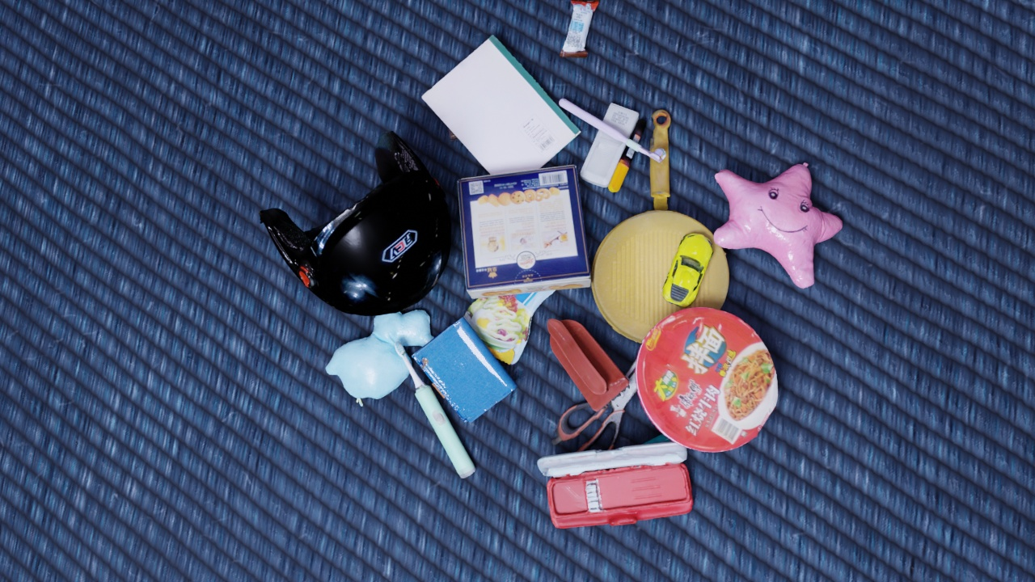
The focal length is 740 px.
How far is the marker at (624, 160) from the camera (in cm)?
111.7
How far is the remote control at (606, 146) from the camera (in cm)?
112.9
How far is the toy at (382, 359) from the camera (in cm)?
112.2
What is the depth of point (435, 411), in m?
1.082
